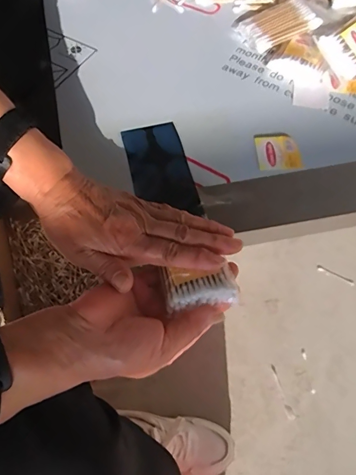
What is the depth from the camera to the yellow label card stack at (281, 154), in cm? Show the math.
Edge pixels: (255, 151), (300, 151)
Physical size across the line of sight ~ 4.6 cm
Size in pixels = 300 - 255 = 45 px
Focal length ~ 380 px
Depth = focal length * physical size / size in pixels = 380 * 4.6 / 45 = 38.8 cm
